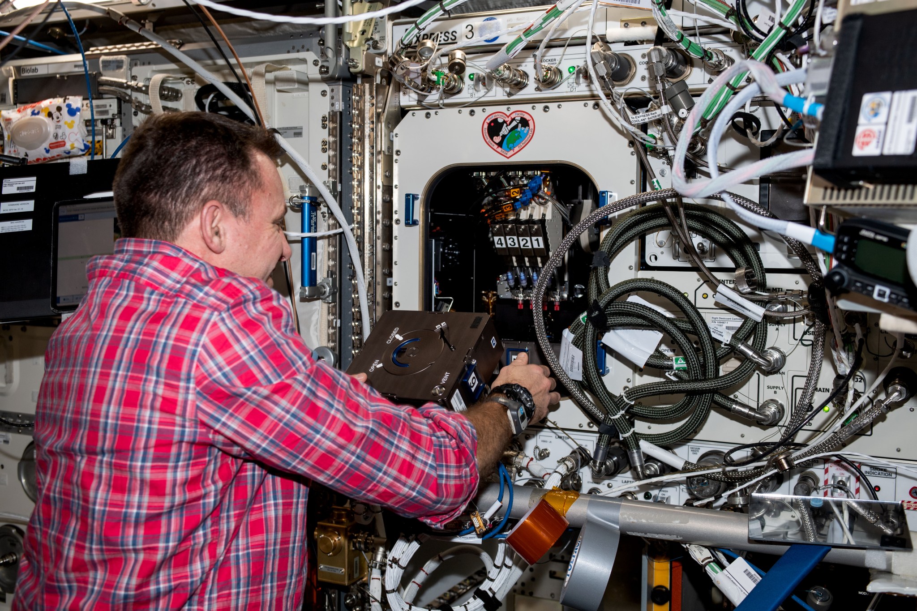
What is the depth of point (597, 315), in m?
2.355
